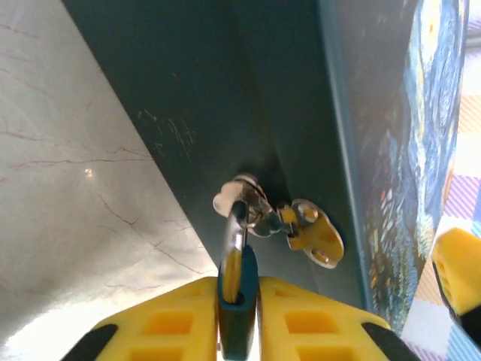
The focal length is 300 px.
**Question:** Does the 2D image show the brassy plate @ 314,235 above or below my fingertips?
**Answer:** Above.

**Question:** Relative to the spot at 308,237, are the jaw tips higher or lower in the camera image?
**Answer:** Lower.

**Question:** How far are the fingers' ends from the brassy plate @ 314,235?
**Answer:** 37 millimetres.

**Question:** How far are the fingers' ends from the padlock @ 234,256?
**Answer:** 27 millimetres.

